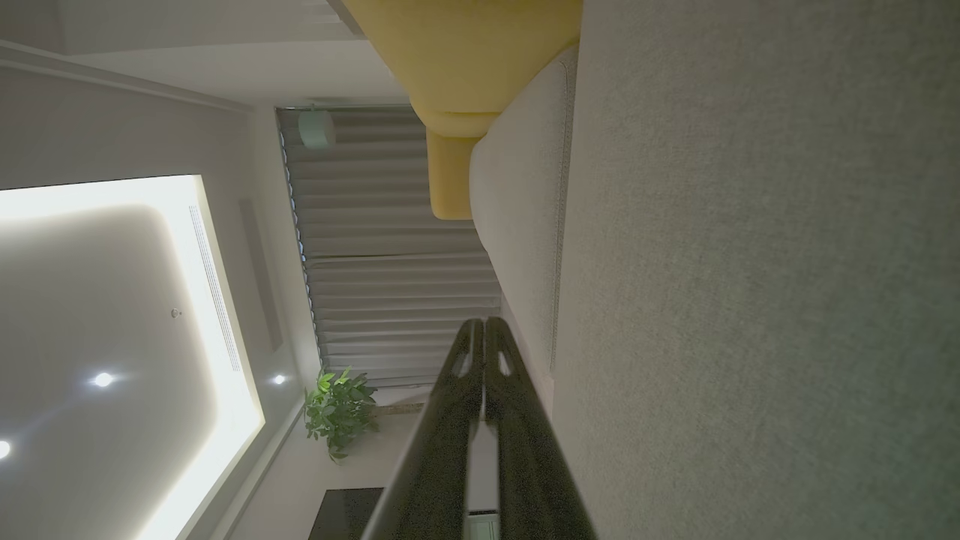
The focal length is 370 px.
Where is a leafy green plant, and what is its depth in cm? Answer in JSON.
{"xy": [338, 409], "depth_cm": 333.0}
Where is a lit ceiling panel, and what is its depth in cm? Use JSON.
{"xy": [97, 338], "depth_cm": 178.6}
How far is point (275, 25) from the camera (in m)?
1.511
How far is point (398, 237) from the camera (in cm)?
374.5
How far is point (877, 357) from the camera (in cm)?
9.9
